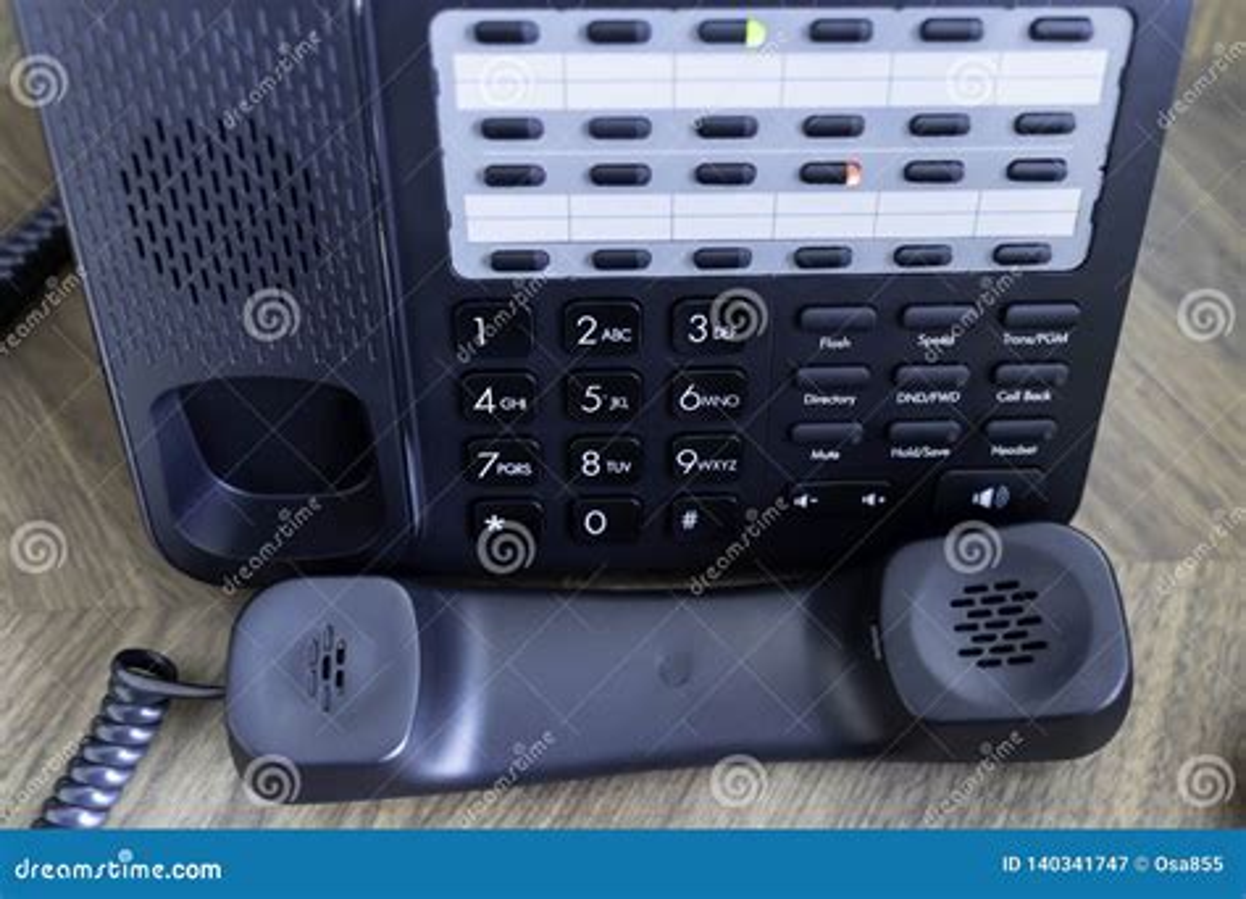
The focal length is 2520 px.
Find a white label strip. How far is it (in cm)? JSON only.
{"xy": [776, 82], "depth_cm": 57.0}
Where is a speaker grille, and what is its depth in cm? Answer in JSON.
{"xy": [219, 211], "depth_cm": 58.0}
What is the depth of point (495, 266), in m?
0.599
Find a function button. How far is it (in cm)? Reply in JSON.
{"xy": [992, 492], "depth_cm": 64.6}
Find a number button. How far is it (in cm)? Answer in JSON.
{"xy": [503, 461], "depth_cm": 63.3}
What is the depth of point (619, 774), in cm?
62.5
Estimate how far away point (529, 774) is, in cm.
62.1
